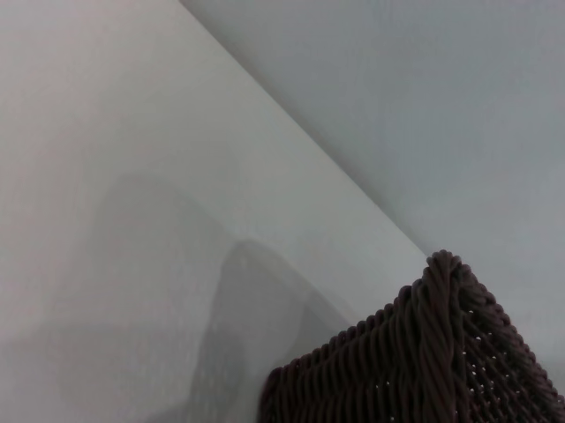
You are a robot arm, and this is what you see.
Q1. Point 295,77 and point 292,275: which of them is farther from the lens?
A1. point 295,77

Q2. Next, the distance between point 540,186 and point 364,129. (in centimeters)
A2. 15.2

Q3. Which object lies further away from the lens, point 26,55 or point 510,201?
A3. point 510,201

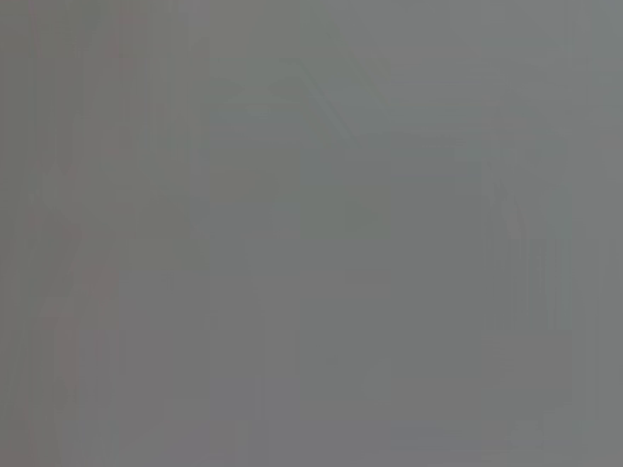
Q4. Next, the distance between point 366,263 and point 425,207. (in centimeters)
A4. 3.1

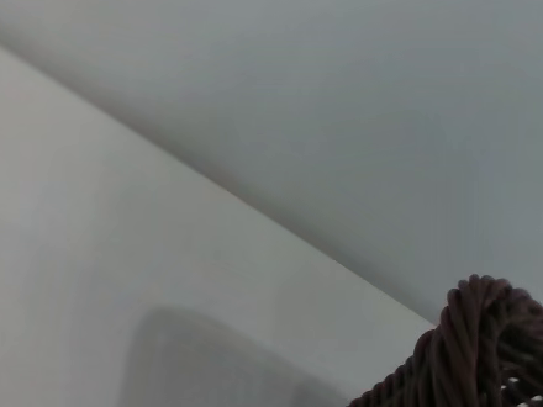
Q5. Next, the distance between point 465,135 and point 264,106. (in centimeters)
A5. 10.2

